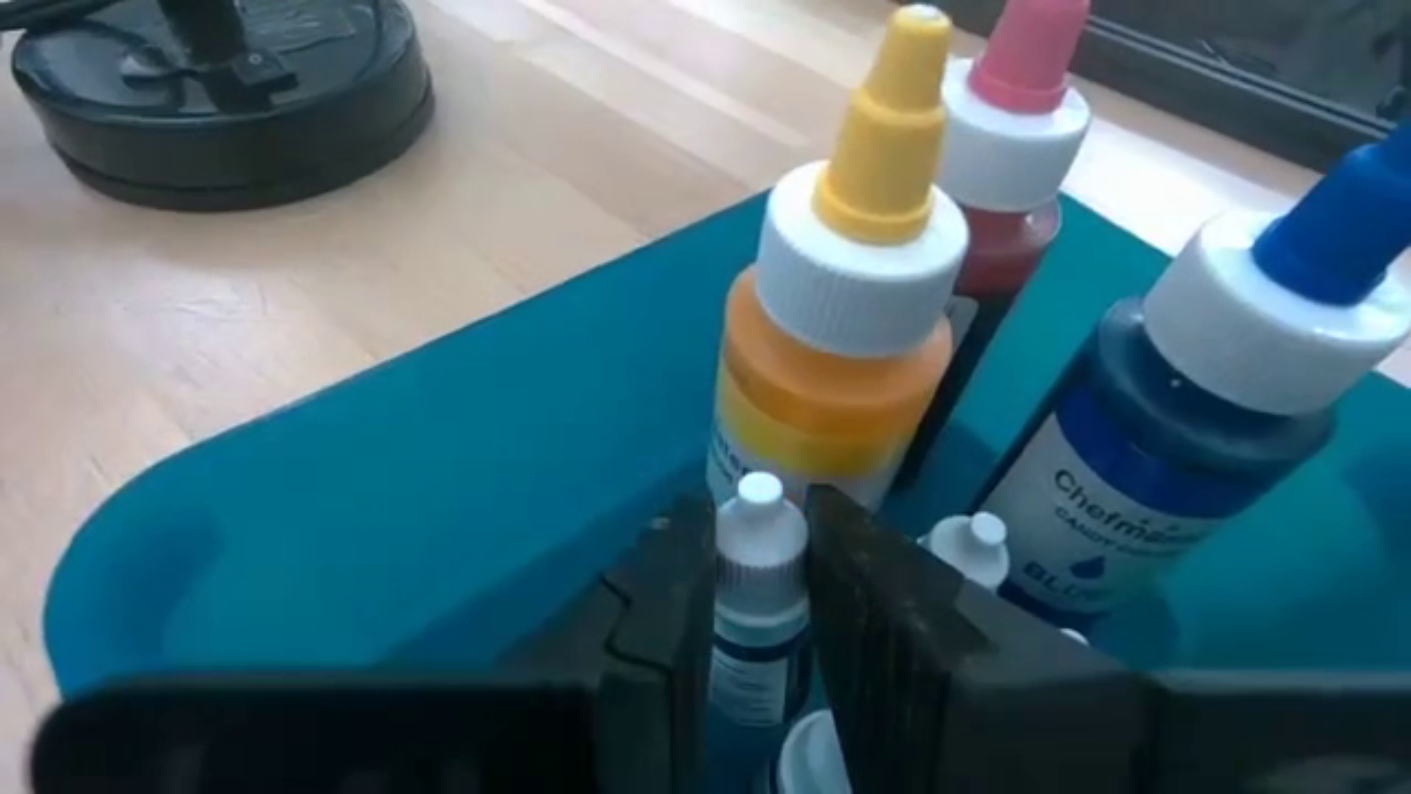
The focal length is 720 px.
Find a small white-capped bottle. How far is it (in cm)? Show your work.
Location: (962, 539)
Edge pixels: (944, 520), (1009, 566)
Size in pixels = √((1009 − 944)² + (566 − 520)²) = 80 px
Physical size ≈ 1.2 cm
Distance = focal length × physical size / size in pixels = 720 × 1.2 / 80 = 10.8 cm
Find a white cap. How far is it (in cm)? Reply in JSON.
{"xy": [1271, 349], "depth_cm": 8.8}
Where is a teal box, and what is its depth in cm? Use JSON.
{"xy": [532, 464], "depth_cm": 17.9}
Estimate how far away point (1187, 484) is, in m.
0.101
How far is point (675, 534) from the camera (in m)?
0.083
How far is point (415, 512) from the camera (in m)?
0.168
